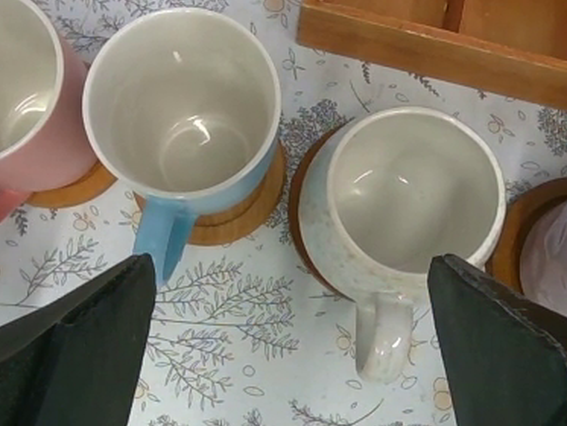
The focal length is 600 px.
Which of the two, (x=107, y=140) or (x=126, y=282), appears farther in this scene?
(x=107, y=140)

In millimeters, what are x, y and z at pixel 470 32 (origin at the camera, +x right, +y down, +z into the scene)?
(116, -112, 364)

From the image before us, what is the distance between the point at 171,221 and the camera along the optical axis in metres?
0.24

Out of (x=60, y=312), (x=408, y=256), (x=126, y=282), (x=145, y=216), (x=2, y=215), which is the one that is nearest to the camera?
(x=60, y=312)

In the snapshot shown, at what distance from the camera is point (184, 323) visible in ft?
1.10

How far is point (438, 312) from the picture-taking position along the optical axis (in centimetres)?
14.1

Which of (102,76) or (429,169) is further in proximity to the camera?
(429,169)

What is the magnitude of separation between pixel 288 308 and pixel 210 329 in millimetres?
45

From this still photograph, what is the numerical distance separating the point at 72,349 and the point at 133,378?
0.123ft

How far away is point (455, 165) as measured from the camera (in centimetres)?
29.1

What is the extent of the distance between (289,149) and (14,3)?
0.16m

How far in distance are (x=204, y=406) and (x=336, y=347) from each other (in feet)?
0.26

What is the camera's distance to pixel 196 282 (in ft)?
1.12

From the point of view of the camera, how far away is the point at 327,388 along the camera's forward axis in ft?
1.09

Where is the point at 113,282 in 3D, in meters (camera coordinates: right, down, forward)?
(-0.035, 0.014, 0.122)

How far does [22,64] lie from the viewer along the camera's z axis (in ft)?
1.02

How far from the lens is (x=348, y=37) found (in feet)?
1.11

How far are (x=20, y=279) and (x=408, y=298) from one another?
0.715 feet

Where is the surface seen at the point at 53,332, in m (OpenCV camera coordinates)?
(-0.036, 0.019, 0.094)

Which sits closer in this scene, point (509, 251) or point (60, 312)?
point (60, 312)

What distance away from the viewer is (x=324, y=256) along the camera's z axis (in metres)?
0.27

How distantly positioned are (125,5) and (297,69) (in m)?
0.11

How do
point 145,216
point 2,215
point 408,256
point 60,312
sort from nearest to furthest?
point 60,312 < point 145,216 < point 2,215 < point 408,256
